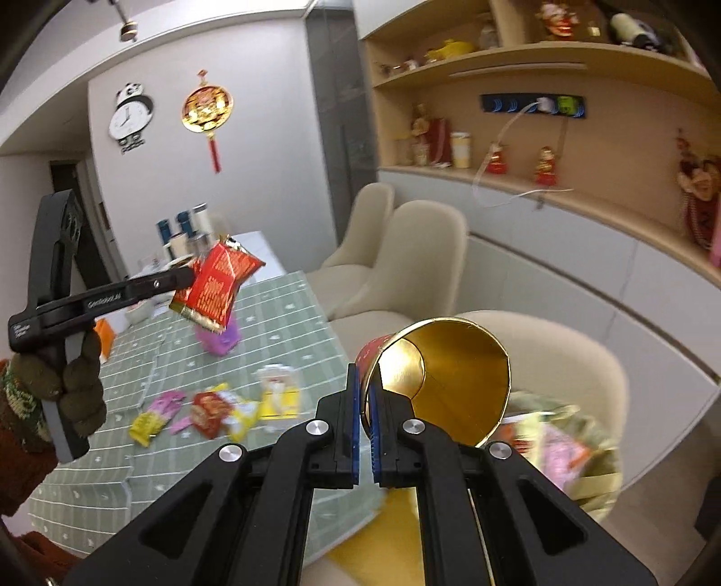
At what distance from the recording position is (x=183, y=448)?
13.09 inches

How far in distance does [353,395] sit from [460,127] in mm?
1386

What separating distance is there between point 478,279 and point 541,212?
1.271 ft

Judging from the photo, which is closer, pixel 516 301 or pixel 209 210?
pixel 516 301

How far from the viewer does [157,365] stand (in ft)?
1.647

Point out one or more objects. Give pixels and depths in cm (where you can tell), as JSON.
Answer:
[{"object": "small yellow-and-white package", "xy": [279, 391], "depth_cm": 35.7}, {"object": "yellowish trash bag", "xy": [563, 446]}]

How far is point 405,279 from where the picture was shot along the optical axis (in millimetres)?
1027

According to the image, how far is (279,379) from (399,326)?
2.449 feet

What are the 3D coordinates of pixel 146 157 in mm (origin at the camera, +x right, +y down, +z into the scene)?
(-1577, -1065, 1372)

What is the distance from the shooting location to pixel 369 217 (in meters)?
1.323

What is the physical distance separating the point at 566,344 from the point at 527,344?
0.194ft

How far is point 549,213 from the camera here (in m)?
0.621

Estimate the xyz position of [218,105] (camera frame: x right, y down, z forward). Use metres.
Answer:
(-1.036, -1.426, 1.442)

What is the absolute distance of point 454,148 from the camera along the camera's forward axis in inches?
43.20

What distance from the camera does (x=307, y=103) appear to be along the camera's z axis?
173.5 centimetres

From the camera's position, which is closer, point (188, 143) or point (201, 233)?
point (201, 233)

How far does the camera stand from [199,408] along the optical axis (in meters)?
0.368

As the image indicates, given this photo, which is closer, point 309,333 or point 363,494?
point 363,494
